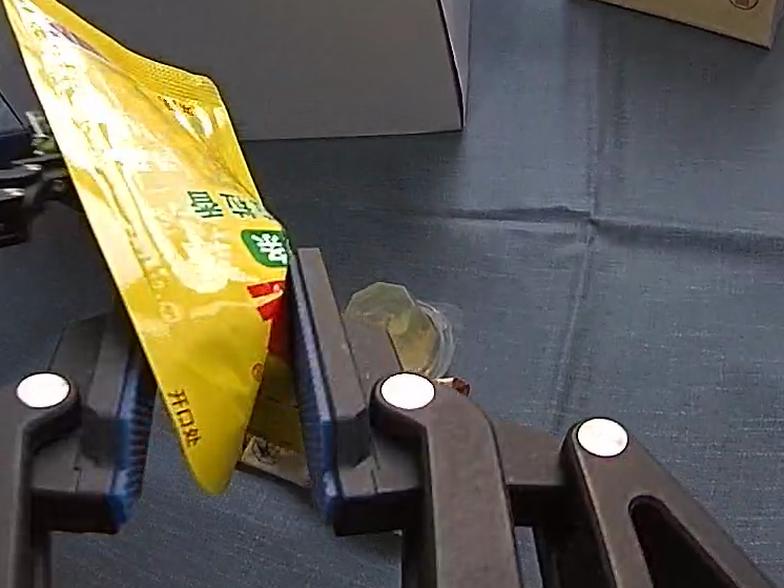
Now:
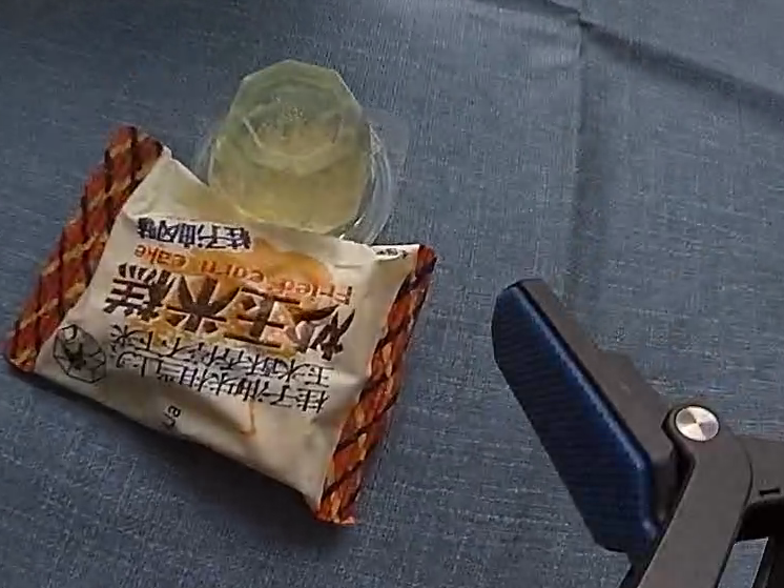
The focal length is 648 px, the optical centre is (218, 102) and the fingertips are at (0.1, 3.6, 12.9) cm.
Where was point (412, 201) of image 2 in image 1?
[463, 355]
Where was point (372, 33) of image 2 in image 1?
[446, 253]
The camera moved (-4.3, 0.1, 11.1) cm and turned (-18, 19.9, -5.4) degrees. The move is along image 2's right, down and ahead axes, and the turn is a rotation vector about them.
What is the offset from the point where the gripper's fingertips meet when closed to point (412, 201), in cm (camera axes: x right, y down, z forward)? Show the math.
Match in image 1: (463, 355)
Lens distortion: too large to triangulate
Depth ≈ 14.7 cm
Right of the camera ≈ 4.6 cm
Down from the camera ≈ 2.3 cm
From the fingertips = (right, down, depth) − fingertips = (4.6, 2.3, 14.7) − (0.1, 3.6, 12.9) = (4.5, -1.3, 1.8) cm
Between the fingers? no
